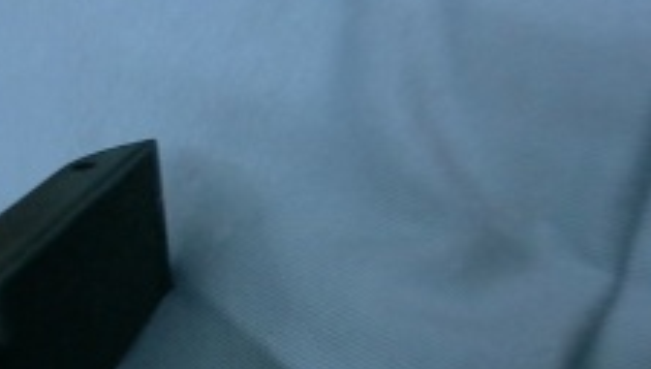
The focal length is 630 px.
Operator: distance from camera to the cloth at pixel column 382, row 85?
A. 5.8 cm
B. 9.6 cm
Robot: B
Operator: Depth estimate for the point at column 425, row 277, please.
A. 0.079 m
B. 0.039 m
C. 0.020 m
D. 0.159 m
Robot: A
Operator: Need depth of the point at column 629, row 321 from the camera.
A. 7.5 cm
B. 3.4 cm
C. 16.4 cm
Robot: A
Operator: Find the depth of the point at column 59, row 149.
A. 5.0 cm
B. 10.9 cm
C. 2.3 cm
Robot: B
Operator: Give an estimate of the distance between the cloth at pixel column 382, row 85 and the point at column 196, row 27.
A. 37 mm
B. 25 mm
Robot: A
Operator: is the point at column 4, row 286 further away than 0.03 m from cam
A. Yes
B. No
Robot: A
